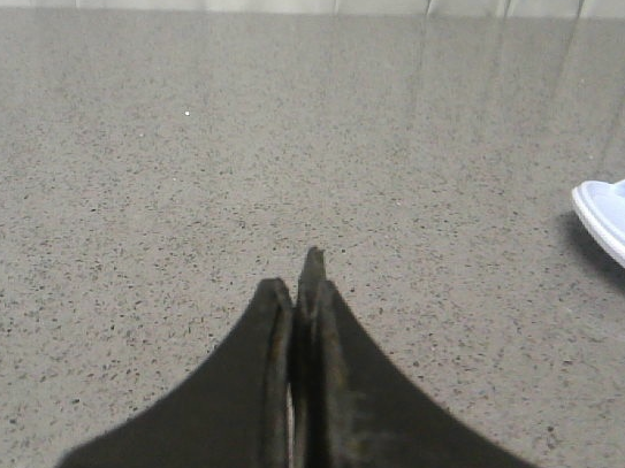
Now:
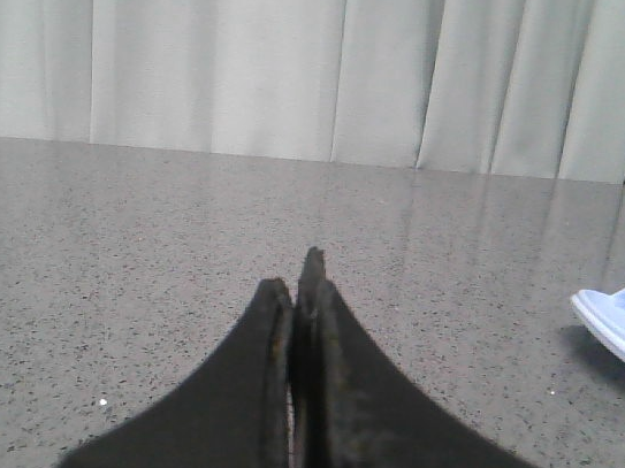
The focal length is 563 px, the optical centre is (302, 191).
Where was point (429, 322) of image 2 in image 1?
[430, 217]
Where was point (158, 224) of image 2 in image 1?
[157, 114]
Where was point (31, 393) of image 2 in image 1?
[55, 320]
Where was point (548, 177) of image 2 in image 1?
[569, 17]
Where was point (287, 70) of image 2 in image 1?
out of view
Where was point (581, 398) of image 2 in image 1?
[572, 294]
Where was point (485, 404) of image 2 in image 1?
[477, 306]
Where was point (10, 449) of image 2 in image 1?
[43, 379]
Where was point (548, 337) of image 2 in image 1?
[546, 226]
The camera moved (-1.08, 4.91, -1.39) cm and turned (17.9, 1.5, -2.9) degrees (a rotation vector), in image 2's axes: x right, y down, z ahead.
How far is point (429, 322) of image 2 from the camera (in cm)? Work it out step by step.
Match in image 1: (430, 217)
Lens distortion: small
With the camera's turn undone = (430, 217) rotated by (-17.9, -1.5, 2.9) degrees = (416, 408)
Shift in y = 408 - 322 = 86 px
Pixels from centre = 408 - 191 = 217 px
Depth = (focal length · move down - pixels from centre · move ahead) / shift = (563 · 4.91 - 217 · (-1.39)) / 86 = (2764.33 - (-301.63)) / 86 = 3065.96 / 86 = 35.7 cm
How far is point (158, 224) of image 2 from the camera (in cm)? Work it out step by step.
Match in image 1: (157, 114)
Lens distortion: small
With the camera's turn undone = (157, 114) rotated by (-17.9, -1.5, 2.9) degrees = (140, 284)
Shift in y = 284 - 224 = 60 px
Pixels from centre = 284 - 191 = 93 px
Depth = (focal length · move down - pixels from centre · move ahead) / shift = (563 · 4.91 - 93 · (-1.39)) / 60 = (2764.33 - (-129.27)) / 60 = 2893.6 / 60 = 48.2 cm
